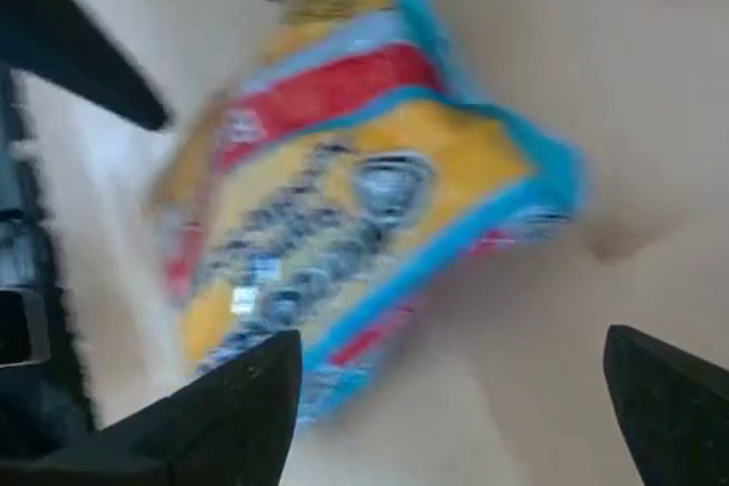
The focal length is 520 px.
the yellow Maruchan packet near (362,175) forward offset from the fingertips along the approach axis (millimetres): 29
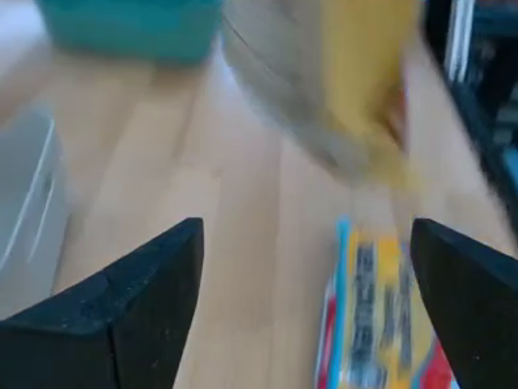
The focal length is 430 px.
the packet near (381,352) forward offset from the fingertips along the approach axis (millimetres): 90
